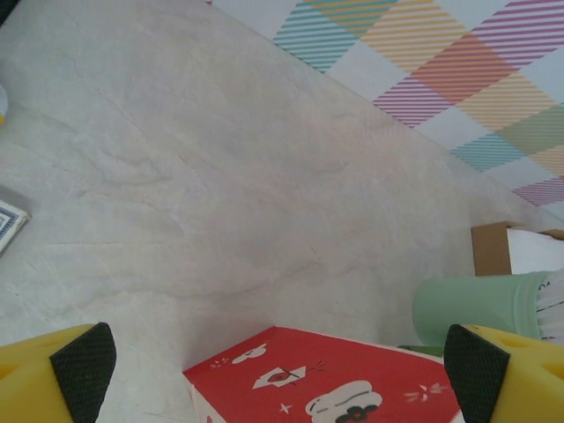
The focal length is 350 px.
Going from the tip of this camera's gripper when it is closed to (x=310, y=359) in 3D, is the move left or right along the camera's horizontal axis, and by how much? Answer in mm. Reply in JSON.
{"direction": "right", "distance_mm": 24}

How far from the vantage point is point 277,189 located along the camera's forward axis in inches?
16.62

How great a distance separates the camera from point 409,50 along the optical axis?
43.0cm

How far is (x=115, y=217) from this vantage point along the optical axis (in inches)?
13.13

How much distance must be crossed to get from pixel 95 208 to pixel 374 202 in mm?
350

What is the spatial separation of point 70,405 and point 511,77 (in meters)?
0.535

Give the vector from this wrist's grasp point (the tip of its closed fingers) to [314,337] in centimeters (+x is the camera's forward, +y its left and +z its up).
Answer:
(20.1, -3.1, -7.2)

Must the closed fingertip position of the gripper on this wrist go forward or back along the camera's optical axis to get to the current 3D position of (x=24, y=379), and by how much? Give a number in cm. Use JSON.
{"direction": "back", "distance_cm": 2.9}

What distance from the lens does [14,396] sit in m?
0.061

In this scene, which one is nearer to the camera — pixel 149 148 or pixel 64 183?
pixel 64 183

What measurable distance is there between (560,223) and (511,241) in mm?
280

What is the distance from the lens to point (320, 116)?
1.565ft

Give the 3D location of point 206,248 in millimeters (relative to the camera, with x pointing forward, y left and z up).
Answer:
(368, 75, -38)

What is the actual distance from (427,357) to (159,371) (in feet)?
0.792

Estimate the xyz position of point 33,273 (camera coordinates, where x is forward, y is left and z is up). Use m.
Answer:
(0.294, 0.209, -0.052)

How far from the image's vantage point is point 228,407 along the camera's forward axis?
0.714 ft

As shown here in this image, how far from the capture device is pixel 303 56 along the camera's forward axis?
477 mm

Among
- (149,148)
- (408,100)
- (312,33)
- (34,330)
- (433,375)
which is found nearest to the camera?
(433,375)

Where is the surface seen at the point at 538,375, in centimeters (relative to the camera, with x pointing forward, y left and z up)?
(6.5, -4.9, -3.1)

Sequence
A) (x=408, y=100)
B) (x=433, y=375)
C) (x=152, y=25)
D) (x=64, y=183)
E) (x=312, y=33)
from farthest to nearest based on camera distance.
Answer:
(x=408, y=100)
(x=312, y=33)
(x=152, y=25)
(x=64, y=183)
(x=433, y=375)

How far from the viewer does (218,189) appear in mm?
387

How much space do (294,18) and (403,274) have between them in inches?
14.49

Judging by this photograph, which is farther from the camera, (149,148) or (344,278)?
(344,278)

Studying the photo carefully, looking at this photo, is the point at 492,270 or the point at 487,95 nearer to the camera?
the point at 487,95

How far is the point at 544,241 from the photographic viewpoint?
59.7cm

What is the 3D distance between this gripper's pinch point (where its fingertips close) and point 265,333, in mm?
289

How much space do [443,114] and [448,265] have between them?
23.1 centimetres
